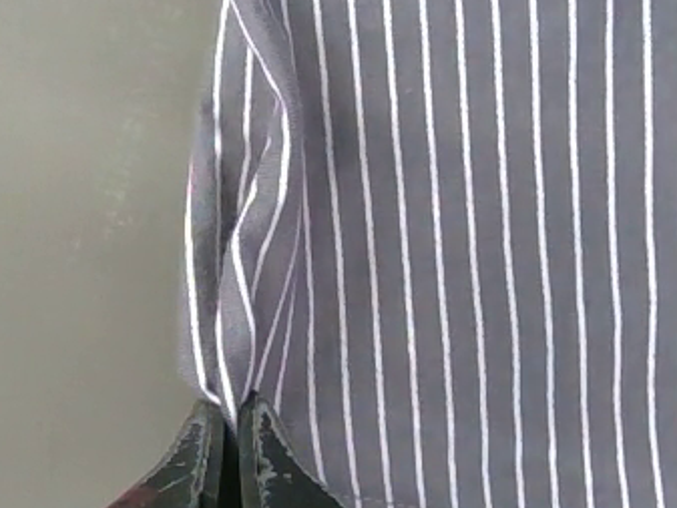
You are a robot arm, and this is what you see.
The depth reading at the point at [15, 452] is 7.1 inches.
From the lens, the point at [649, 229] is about 6.3 inches away.
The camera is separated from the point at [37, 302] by 6.8 inches.
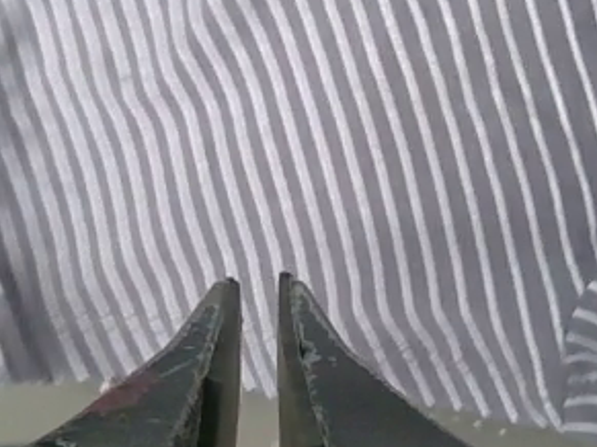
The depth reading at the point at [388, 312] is 8.7 inches.
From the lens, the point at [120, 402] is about 3.5 inches away.
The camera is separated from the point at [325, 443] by 3.1 inches.
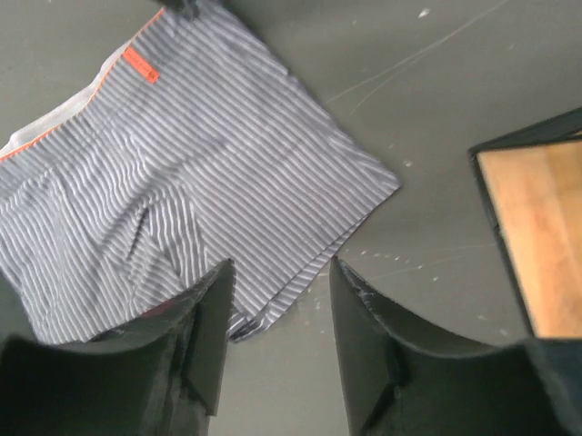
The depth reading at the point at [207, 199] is 12.2 inches.
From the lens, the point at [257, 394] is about 13.1 inches away.
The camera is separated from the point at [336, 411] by 12.8 inches.
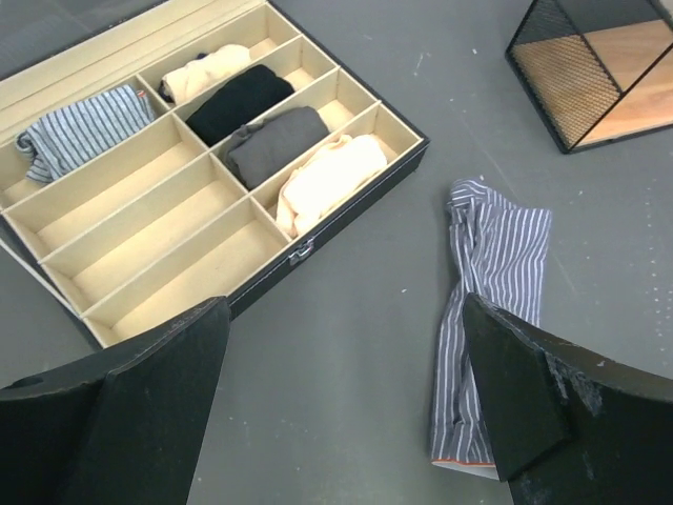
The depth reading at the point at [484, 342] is 4.9 inches.
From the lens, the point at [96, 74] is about 14.8 inches away.
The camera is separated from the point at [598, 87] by 16.1 inches.
